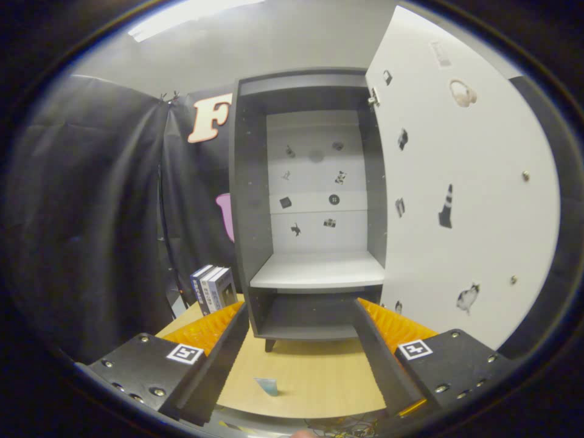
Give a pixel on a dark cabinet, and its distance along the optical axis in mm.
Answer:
[248,201], 506 mm

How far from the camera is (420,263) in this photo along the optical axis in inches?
9.93

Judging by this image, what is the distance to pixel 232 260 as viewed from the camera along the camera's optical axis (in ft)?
3.007

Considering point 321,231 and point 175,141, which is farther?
point 175,141

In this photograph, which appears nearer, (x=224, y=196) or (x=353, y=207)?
(x=353, y=207)

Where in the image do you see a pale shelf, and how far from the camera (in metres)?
(318, 271), 0.501 metres

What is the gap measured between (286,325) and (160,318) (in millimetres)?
841

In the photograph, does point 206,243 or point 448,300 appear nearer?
point 448,300

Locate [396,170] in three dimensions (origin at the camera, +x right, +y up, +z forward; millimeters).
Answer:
(198, 109, 332)

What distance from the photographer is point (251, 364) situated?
0.439 m

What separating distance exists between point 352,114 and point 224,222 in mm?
766

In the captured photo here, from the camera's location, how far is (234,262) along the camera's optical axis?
3.000 feet

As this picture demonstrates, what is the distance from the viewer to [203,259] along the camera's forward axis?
92.7 centimetres

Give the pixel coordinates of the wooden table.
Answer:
(315, 377)

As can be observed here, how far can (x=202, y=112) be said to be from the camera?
85.2 centimetres

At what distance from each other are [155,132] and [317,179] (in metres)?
0.957

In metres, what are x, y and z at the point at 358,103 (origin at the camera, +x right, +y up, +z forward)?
(0.208, 0.437, 0.520)

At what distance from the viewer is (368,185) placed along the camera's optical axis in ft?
1.986

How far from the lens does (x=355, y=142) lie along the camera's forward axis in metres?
0.645

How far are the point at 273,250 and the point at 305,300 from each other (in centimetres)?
23.8
